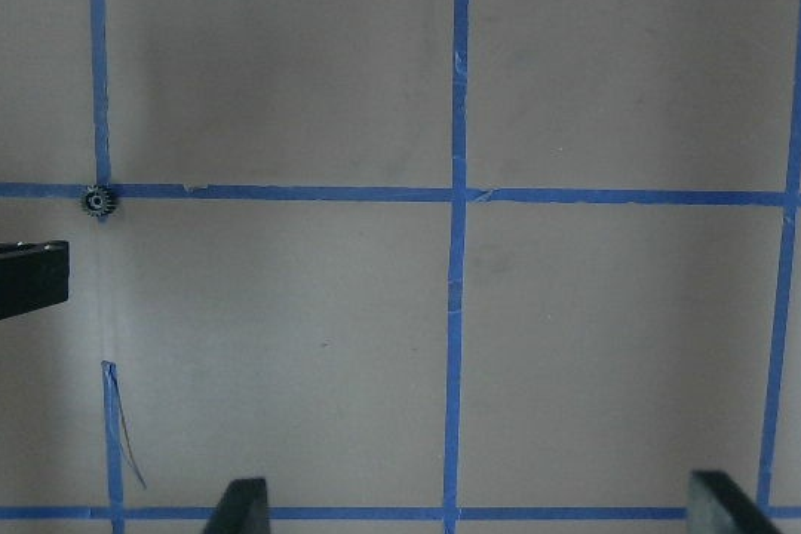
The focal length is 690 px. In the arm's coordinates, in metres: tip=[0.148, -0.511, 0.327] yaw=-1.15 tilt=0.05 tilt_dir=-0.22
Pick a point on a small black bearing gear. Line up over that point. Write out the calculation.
Small black bearing gear: at (98, 200)
Going straight down, the gripper lands at: (427, 289)
Gap right in the picture ≈ -0.226 m
Gap up in the picture ≈ 0.070 m
Picture right, in the arm's axes = (cos(yaw), sin(yaw)) = (cos(-1.15), sin(-1.15)) = (0.408, -0.913)
Picture up, in the arm's axes = (-sin(yaw), cos(yaw)) = (0.913, 0.408)
Move = gap right × picture right + gap up × picture up = -0.226 × (0.408, -0.913) + 0.070 × (0.913, 0.408) = (-0.028, 0.235) m
New position = tip + move = (0.148, -0.511) + (-0.028, 0.235) = (0.120, -0.276) m
Length of the move = √((-0.028)² + 0.235²) = 0.237 m
Lined up already (within 0.02 m)? 0.237 ≥ 0.02, so no
